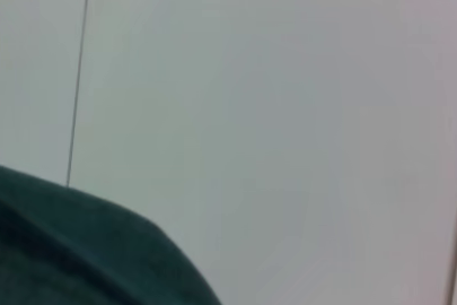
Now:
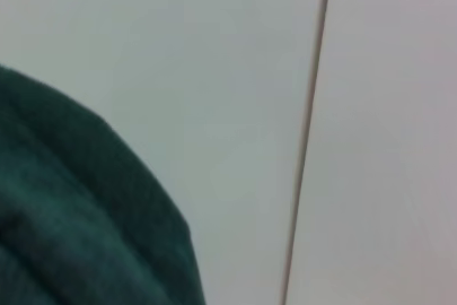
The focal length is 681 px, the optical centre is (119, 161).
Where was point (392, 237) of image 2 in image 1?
out of view
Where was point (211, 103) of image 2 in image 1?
[354, 242]
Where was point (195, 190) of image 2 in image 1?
out of view
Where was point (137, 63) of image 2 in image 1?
[272, 193]
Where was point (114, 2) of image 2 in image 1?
[251, 131]
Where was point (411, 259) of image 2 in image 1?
out of view
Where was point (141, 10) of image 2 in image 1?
[279, 141]
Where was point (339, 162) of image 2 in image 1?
out of view
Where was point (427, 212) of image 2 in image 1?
out of view
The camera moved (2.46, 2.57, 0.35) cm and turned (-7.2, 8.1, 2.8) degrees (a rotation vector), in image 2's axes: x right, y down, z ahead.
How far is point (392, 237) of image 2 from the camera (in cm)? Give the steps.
Same point in image 1: out of view, so can't triangulate
Depth by eye ≈ 35.5 cm
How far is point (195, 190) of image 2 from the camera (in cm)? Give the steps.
Same point in image 1: out of view, so can't triangulate
Depth by eye ≈ 43.6 cm
